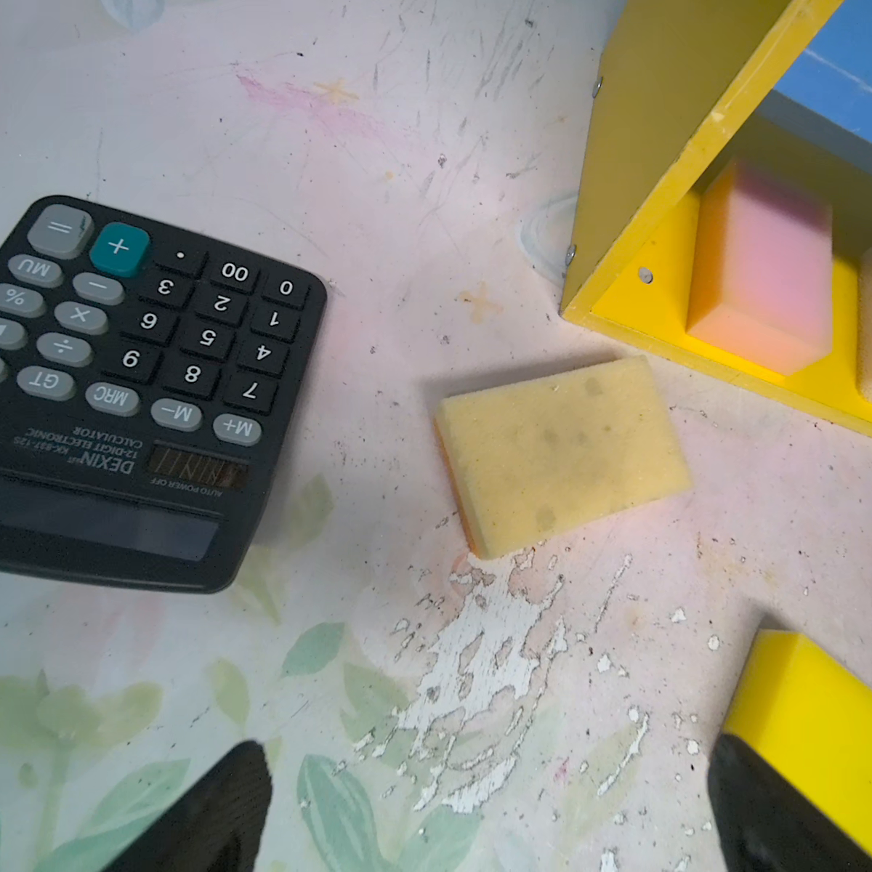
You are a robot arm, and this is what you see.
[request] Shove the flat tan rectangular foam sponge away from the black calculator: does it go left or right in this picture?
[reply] right
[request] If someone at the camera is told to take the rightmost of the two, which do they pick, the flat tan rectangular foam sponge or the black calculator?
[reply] the flat tan rectangular foam sponge
